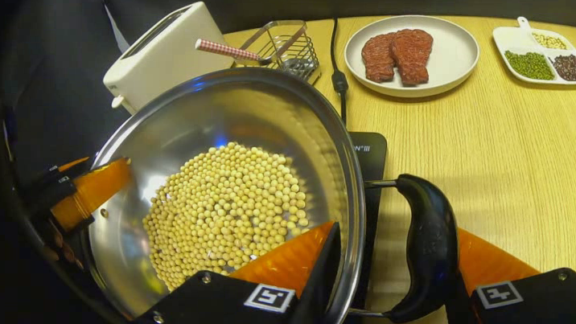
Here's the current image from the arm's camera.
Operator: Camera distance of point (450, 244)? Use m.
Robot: That's 0.089 metres.
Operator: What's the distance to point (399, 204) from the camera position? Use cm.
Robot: Its depth is about 24.3 centimetres.
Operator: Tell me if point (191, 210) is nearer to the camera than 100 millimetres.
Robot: nope
